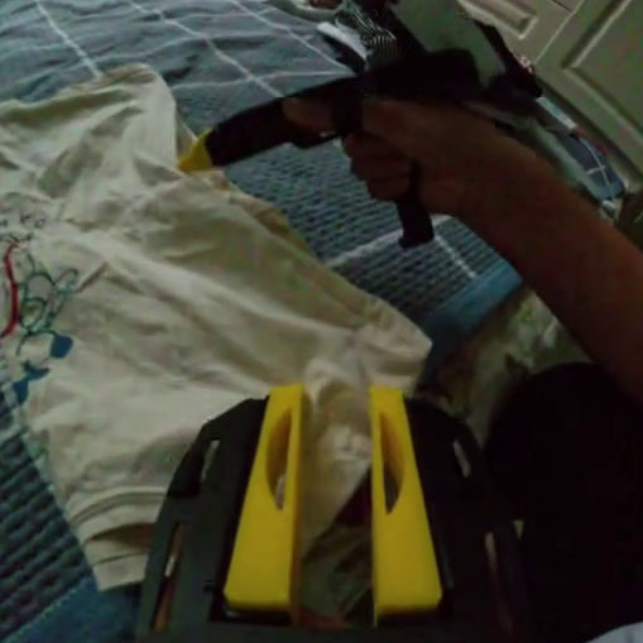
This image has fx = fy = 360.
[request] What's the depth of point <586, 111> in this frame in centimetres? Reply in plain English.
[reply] Maybe 98.3 centimetres.
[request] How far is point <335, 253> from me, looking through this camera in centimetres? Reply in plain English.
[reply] 37.7 centimetres.
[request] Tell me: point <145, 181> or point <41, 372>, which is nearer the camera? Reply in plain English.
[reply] The closer one is point <41, 372>.
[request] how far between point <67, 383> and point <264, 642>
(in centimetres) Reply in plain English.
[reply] About 24.2 centimetres.
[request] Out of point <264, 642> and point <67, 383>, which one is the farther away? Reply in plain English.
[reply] It's point <67, 383>.
